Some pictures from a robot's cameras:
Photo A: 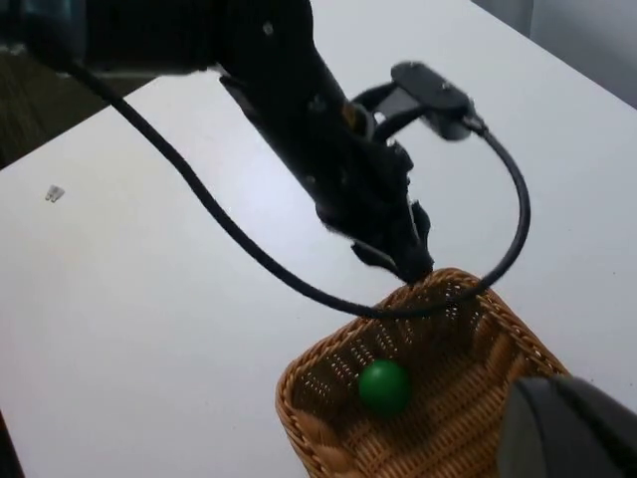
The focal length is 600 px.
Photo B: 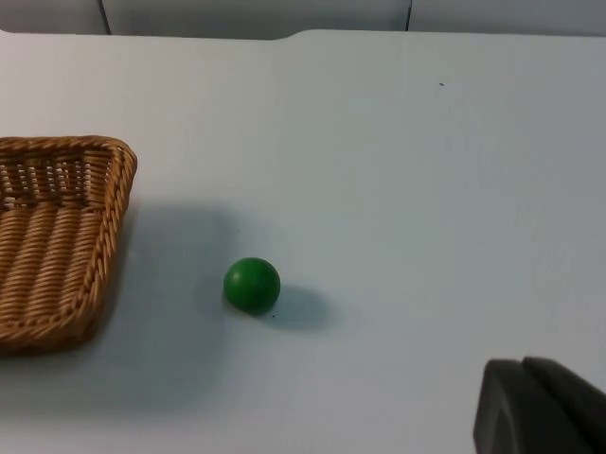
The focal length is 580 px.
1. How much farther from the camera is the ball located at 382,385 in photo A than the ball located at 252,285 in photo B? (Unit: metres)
0.069
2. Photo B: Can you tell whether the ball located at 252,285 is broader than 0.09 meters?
no
